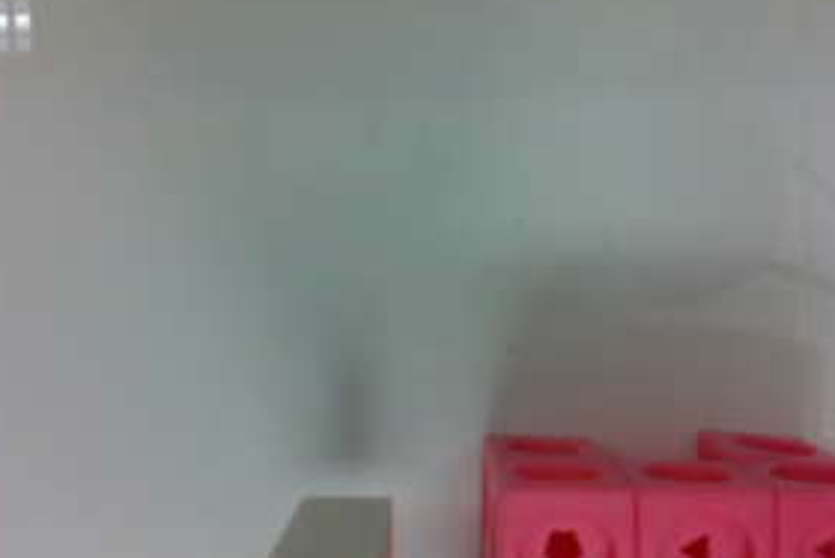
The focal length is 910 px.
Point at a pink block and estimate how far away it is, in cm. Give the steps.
Position in the image: (705, 514)
Opposite edges: (639, 543), (770, 543)
Apparent span = 770 - 639 = 131 px
Physical span ≈ 1.9 cm
Depth = focal length * physical span / apparent span = 910 * 1.9 / 131 = 13.2 cm
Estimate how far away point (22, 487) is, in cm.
16.6
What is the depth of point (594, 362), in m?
0.167
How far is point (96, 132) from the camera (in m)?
0.164
